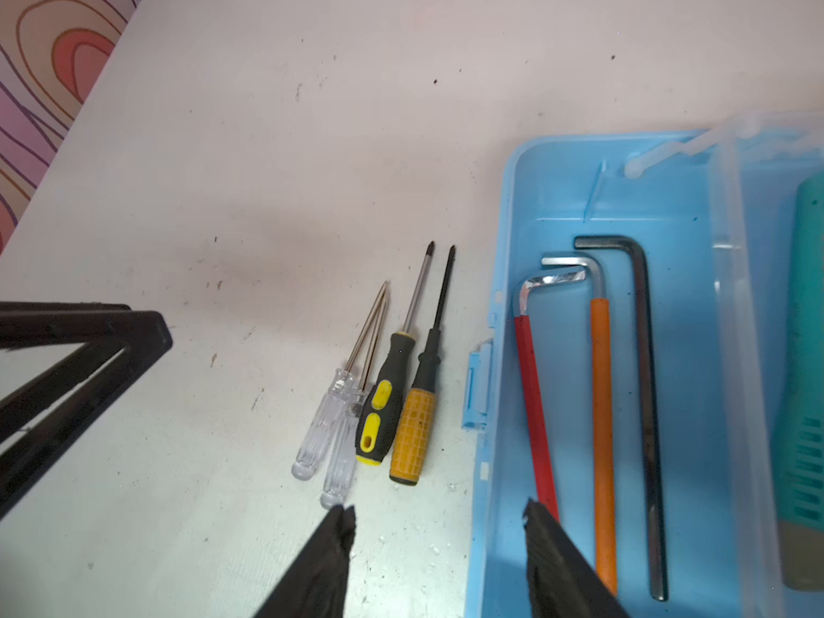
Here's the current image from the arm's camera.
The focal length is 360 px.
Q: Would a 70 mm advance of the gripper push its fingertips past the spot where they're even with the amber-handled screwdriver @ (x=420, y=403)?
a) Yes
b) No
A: b
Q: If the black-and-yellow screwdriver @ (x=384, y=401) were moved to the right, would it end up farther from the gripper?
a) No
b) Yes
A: a
